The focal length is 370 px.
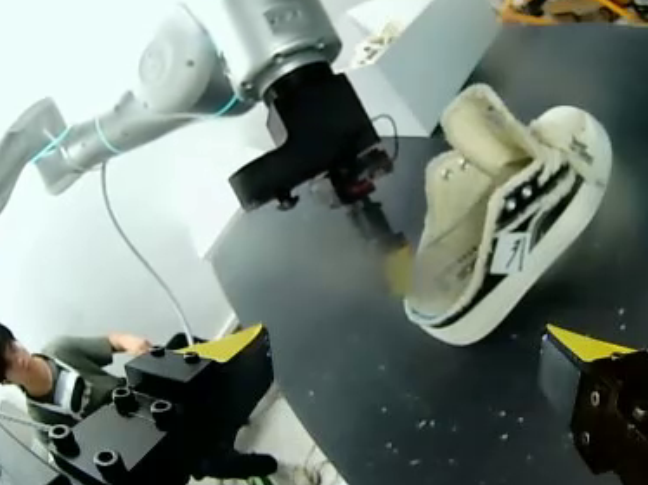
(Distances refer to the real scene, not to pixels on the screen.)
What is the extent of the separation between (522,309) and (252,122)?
1545mm

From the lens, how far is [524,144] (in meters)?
0.25

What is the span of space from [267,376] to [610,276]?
267 mm

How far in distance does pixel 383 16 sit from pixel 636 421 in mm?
829

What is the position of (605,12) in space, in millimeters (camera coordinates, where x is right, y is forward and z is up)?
(1445, 1230, 1233)

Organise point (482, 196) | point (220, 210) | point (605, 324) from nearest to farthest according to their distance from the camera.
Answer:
point (605, 324), point (482, 196), point (220, 210)

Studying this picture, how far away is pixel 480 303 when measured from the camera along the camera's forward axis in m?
0.27

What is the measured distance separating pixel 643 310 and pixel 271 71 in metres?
0.33

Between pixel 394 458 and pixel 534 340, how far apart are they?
162mm

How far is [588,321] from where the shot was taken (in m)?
0.22

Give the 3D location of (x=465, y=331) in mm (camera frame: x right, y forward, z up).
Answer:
(112, 278, -75)

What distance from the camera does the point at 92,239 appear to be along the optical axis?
56.00 inches

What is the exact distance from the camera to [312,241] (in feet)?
1.84

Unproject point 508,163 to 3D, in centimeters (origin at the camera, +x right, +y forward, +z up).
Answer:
(15.6, 27.8, 6.7)

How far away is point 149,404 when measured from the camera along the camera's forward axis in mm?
77

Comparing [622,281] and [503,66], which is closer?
[622,281]

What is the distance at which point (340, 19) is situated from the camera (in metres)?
0.76

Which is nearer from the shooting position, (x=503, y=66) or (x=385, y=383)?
(x=385, y=383)

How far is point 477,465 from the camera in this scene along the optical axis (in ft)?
0.76

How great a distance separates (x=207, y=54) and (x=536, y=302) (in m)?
0.36

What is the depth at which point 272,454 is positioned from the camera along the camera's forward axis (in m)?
1.36

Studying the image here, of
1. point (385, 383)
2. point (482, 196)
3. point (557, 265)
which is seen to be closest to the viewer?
point (557, 265)

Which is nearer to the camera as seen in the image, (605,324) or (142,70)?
(605,324)
